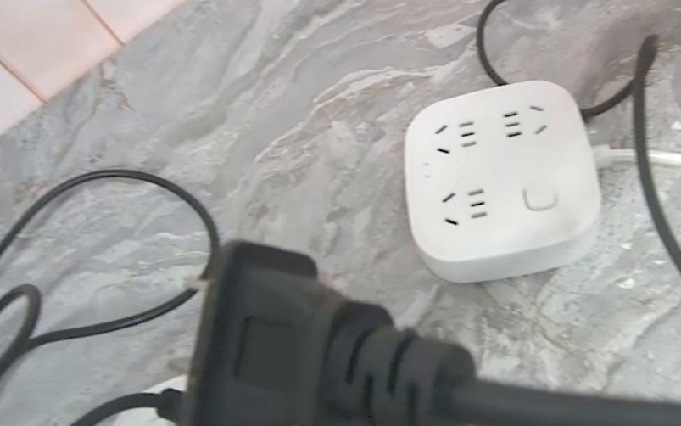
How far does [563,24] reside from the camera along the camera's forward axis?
342mm

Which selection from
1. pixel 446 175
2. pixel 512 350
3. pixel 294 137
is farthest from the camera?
pixel 294 137

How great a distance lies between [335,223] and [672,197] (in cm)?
18.5

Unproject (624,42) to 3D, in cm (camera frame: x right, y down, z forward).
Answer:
(17.5, -9.8, 32.0)

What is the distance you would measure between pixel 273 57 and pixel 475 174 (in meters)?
0.201

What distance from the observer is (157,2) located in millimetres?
525

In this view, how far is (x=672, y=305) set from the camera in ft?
0.810

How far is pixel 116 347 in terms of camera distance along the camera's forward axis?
356 mm

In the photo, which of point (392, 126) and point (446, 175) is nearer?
point (446, 175)

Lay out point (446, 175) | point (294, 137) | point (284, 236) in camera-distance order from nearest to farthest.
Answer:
1. point (446, 175)
2. point (284, 236)
3. point (294, 137)

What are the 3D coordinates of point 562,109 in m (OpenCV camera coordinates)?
(0.117, -0.051, 0.281)

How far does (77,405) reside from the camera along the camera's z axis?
13.69 inches

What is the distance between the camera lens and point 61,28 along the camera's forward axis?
50.1 centimetres

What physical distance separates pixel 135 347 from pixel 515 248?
0.720 ft

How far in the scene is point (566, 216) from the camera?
25.5cm

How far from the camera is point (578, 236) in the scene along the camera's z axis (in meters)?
0.252

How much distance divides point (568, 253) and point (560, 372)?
0.170 ft

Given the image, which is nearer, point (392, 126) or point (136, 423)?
point (136, 423)

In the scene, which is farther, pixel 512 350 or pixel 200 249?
pixel 200 249

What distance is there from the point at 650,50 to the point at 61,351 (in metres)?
0.382

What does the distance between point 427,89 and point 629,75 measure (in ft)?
0.408

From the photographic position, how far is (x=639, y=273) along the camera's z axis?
10.20 inches

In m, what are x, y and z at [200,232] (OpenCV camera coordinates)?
(-0.081, 0.010, 0.372)
